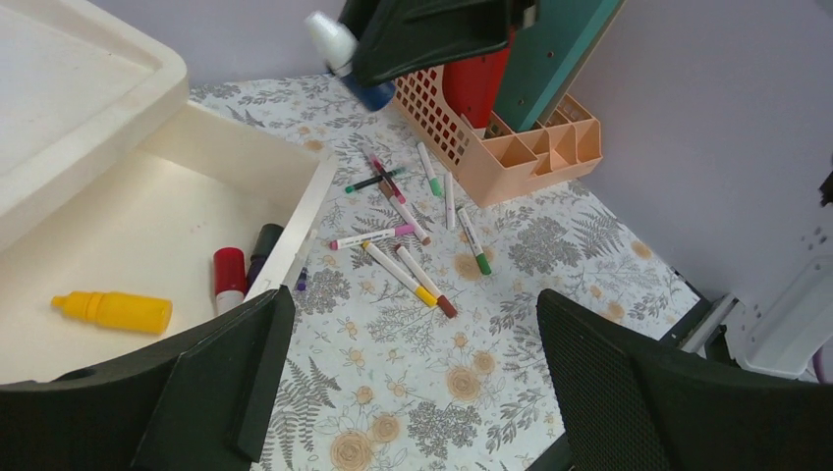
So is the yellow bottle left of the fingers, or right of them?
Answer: left
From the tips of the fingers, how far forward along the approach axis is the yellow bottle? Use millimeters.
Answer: 46
